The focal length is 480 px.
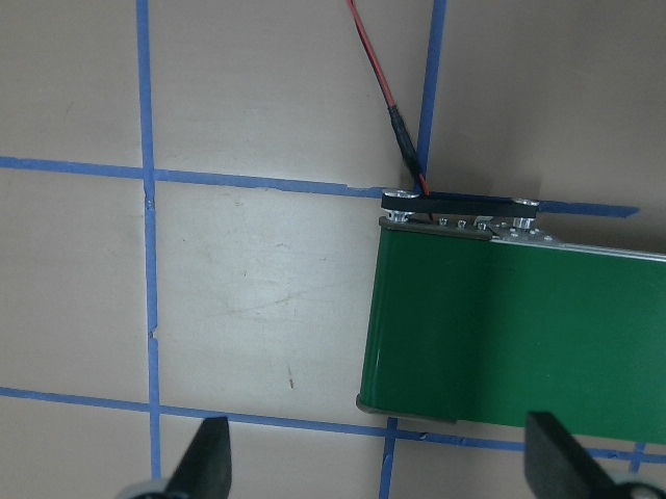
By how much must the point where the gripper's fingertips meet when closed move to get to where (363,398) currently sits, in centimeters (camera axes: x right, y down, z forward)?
(1.0, 6.2, 23.1)

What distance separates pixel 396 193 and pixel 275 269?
0.149 m

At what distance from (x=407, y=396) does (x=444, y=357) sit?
0.045 metres

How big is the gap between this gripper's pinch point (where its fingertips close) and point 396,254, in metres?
0.207

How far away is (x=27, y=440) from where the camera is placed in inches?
20.25

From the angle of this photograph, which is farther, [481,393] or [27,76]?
[27,76]

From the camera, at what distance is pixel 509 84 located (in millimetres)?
389

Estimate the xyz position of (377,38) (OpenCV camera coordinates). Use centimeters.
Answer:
(3.3, -17.1, 38.7)

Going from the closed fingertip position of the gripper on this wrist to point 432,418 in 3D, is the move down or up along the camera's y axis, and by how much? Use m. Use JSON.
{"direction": "down", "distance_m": 0.077}

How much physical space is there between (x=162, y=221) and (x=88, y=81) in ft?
0.436

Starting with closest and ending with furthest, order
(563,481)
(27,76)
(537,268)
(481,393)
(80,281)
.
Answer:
(563,481) → (537,268) → (481,393) → (27,76) → (80,281)

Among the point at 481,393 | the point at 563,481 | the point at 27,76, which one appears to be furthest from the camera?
the point at 27,76

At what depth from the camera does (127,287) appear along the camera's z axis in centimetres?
46.0

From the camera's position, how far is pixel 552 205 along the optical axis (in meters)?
0.412

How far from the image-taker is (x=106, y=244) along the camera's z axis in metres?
0.450

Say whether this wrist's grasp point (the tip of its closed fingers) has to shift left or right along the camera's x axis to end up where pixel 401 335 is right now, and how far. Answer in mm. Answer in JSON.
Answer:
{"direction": "right", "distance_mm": 38}

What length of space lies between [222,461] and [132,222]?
353 millimetres

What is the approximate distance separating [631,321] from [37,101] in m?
0.518

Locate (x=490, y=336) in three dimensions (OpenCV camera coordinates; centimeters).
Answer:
(11.8, 6.5, 36.9)

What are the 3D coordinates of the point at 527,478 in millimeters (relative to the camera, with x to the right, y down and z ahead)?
(57, 68, 144)

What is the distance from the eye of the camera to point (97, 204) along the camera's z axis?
44.0 cm

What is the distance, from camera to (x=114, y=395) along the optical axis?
492 millimetres

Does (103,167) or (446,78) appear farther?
(103,167)

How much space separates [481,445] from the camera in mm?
478

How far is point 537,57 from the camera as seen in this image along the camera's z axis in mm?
383

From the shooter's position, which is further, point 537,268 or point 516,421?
point 516,421

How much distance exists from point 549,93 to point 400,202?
16.1 cm
